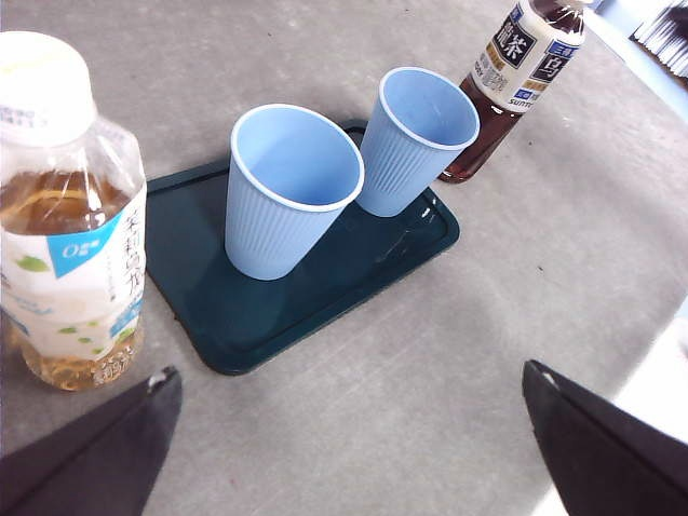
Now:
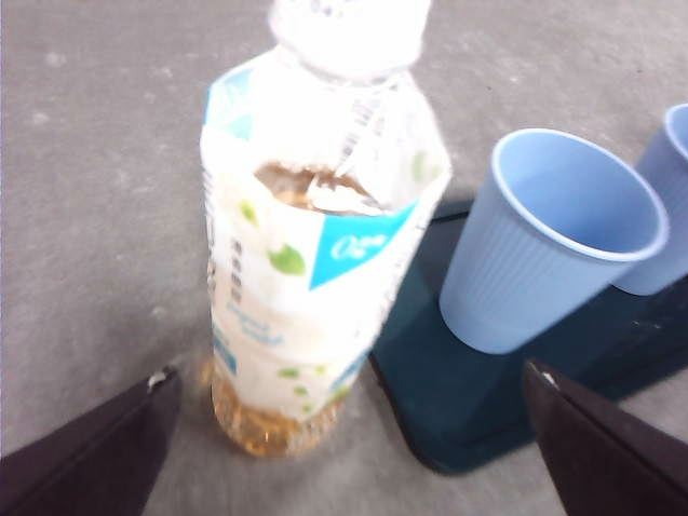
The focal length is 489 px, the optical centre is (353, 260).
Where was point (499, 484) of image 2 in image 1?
[274, 373]
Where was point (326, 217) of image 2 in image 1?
[47, 237]
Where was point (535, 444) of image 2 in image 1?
[302, 340]
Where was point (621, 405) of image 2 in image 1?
[366, 302]
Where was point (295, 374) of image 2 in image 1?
[73, 330]
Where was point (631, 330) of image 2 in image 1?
[377, 246]
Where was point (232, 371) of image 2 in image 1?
[27, 335]
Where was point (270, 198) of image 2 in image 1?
[3, 231]
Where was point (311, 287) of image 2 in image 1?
[58, 276]
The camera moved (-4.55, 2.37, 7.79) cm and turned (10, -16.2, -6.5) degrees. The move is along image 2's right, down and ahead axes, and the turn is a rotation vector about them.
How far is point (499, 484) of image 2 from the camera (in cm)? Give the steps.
Same point in image 1: (274, 373)
Lens distortion: small
With the camera's turn undone = (274, 373) rotated by (-10, 16.2, 6.5) degrees = (395, 464)
Shift in x = 395 − 499 = -104 px
Pixels from centre = 395 − 353 = 42 px
Depth = (focal length × move right − pixels from centre × move ahead) ÷ shift = (489 × (-4.55) − 42 × 7.79) ÷ (-104) = (-2224.95 − 327.18) ÷ (-104) = -2552.13 ÷ (-104) = 24.5 cm
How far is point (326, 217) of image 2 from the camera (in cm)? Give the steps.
Same point in image 1: (47, 237)
Lens distortion: small
With the camera's turn undone = (47, 237) rotated by (-10, 16.2, 6.5) degrees = (213, 297)
Shift in x = 213 − 326 = -113 px
Pixels from centre = 213 − 353 = -140 px
Depth = (focal length × move right − pixels from centre × move ahead) ÷ shift = (489 × (-4.55) − (-140) × 7.79) ÷ (-113) = (-2224.95 − (-1090.6)) ÷ (-113) = -1134.35 ÷ (-113) = 10.0 cm
